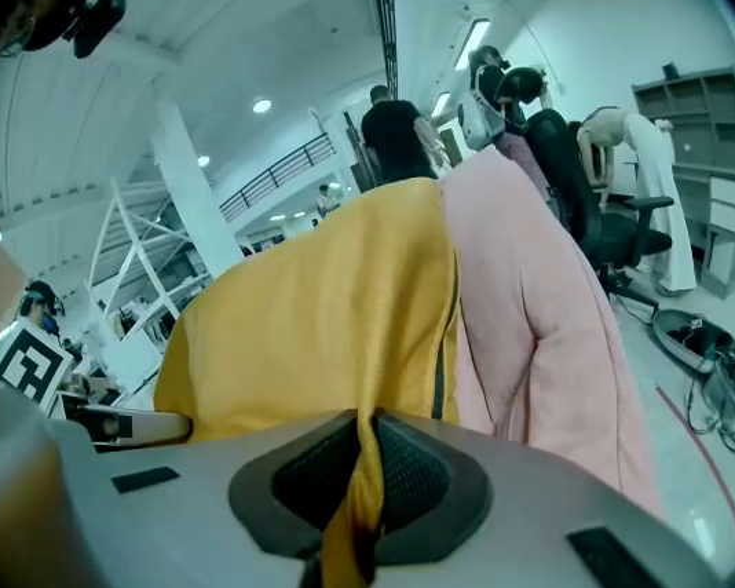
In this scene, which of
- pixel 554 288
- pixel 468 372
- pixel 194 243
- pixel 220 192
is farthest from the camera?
pixel 220 192

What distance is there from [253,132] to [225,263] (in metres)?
6.825

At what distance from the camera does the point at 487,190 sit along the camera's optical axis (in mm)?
276

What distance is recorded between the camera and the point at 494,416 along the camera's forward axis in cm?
25.7

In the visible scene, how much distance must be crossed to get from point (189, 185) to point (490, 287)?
6.566 feet

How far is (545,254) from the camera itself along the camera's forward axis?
19.9cm

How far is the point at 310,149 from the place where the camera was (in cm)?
574.6

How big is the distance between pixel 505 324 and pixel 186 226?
200.1 cm

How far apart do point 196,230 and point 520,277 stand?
1.925 metres

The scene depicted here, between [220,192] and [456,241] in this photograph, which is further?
[220,192]

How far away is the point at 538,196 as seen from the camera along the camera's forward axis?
222 millimetres

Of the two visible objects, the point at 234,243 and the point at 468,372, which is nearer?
the point at 468,372

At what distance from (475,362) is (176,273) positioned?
791.5 cm

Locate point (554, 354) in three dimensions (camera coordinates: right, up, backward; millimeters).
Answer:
(197, -61, -171)

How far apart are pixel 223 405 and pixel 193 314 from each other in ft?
0.348

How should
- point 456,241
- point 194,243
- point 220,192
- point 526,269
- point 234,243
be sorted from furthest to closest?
point 220,192, point 234,243, point 194,243, point 456,241, point 526,269

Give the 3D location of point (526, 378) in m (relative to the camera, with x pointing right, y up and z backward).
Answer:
(0.194, -0.100, -0.206)

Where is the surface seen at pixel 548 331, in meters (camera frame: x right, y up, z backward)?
(0.198, -0.038, -0.184)

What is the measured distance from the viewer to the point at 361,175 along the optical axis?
2703mm

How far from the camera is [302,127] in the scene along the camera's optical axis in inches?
215.02

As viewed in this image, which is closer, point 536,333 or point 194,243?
point 536,333

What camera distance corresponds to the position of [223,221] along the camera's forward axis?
1.486 meters

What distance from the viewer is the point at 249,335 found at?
15.3 centimetres
